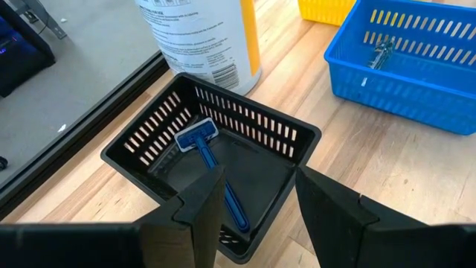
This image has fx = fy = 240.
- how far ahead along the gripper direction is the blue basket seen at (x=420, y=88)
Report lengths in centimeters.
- 9.7 centimeters.
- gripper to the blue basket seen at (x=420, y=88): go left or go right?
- Right.
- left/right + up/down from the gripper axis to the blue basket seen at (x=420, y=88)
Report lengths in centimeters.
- 13.5 centimeters to the right, 2.6 centimeters up.
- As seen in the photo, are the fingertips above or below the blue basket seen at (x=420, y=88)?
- Below.
